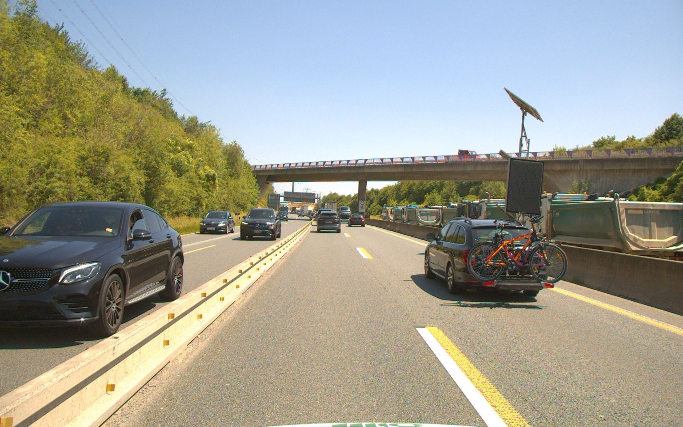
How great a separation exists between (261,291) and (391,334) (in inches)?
175

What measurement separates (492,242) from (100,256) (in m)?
5.98

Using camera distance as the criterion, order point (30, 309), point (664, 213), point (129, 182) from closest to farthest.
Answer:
1. point (30, 309)
2. point (664, 213)
3. point (129, 182)

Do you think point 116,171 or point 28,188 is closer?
point 28,188

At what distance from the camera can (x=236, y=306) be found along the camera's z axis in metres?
9.13

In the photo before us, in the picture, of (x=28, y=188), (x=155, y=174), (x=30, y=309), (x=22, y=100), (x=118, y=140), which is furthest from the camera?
(x=155, y=174)

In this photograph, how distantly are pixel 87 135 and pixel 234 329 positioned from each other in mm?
32371

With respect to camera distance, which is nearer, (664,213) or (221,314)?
(221,314)

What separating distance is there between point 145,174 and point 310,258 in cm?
2740

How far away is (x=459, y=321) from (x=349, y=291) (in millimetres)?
3388

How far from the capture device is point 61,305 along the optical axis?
724 cm

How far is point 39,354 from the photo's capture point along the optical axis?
20.2 ft

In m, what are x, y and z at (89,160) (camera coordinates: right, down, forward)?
(-13.96, -2.58, 31.18)

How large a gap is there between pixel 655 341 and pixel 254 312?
18.0 ft

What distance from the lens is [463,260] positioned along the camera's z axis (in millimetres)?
9733

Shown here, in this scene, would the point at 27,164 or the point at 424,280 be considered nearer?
the point at 424,280

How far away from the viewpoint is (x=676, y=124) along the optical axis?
76889mm

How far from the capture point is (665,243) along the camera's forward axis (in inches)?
741

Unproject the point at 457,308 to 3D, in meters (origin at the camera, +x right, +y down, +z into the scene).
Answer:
(1.79, 1.53, 9.33)

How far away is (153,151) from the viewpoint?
42141 millimetres

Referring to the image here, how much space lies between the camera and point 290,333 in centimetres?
730

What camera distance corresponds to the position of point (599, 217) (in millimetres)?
20395

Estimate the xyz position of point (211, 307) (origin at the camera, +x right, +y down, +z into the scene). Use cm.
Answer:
(-187, 128, 790)
